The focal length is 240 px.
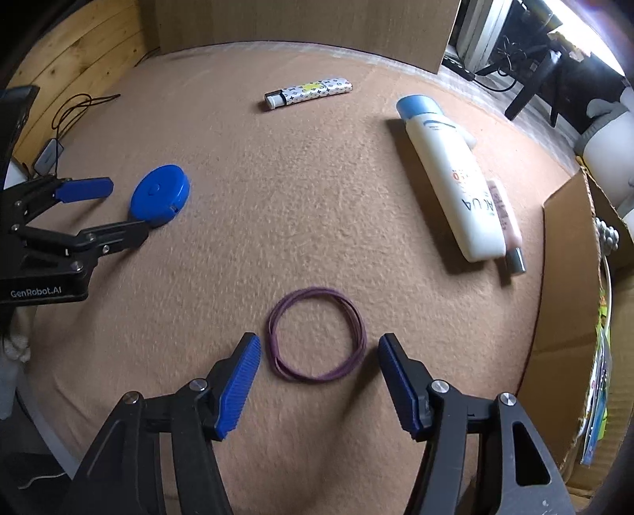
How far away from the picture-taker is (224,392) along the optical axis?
0.072m

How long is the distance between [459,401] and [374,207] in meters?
0.121

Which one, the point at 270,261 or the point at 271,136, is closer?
the point at 270,261

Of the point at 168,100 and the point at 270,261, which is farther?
the point at 168,100

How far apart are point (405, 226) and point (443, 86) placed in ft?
0.783

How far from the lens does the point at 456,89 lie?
0.701ft

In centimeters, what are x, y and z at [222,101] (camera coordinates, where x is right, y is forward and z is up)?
(-9.7, 19.0, 17.4)

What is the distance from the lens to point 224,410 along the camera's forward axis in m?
0.066

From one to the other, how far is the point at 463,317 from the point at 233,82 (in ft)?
1.023

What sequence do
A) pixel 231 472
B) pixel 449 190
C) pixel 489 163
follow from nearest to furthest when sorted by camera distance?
pixel 231 472, pixel 449 190, pixel 489 163

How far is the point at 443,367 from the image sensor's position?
0.121 meters

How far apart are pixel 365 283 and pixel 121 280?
17.0cm

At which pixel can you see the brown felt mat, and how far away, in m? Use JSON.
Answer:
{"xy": [277, 178], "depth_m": 0.157}

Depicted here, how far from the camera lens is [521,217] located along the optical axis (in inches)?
6.00

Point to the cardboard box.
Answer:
[571,246]

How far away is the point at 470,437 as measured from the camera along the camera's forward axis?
0.107 m

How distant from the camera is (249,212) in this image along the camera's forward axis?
14.9 centimetres

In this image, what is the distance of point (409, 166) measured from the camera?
0.161 m

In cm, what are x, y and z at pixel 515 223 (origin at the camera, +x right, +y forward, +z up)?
(13.9, 12.9, 3.5)
